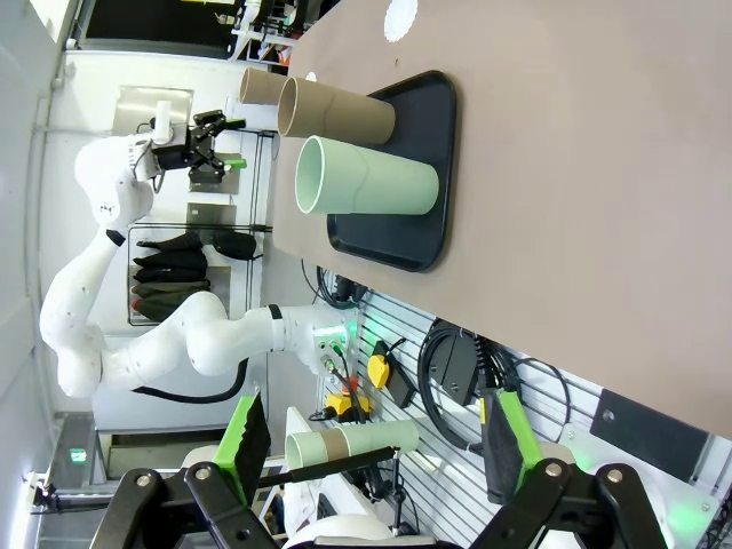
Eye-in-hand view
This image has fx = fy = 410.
In this image, is the cup at pixel (341, 177) narrower than 4.3 centimeters? -> no
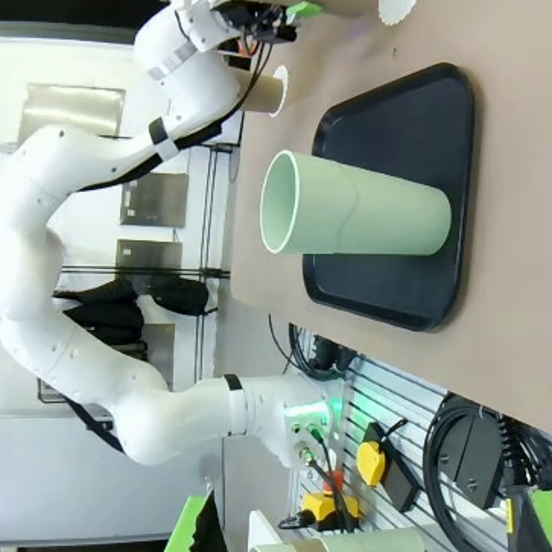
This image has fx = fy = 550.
In this image, is the mint cup at pixel (321, 206) narrower than 4 centimeters? -> no
